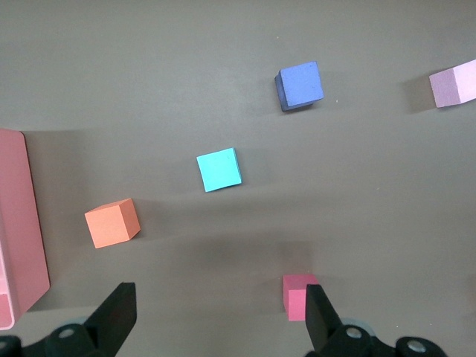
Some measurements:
Copying the photo's arrangement of the free blue block at pixel (298, 82) and the orange cube at pixel (113, 222) onto a shelf, which side would the orange cube at pixel (113, 222) occupy, left or right?
1. left
2. right
-> 1.
Which side edge of the frame is the pink tray at pixel (24, 271) farthest from: right or left?
1. left
2. right
-> 2.
If I want to set a napkin beside the pink cube at pixel (294, 284) on the side facing the orange cube at pixel (113, 222), which side of the pink cube at pixel (294, 284) is that in the image, left or right?
1. left
2. right
-> 1.
If the picture were mirrored top-to-bottom, would the free blue block at pixel (298, 82) then sit nearer the bottom edge than the pink cube at pixel (294, 284)?
1. no
2. yes
-> 2.
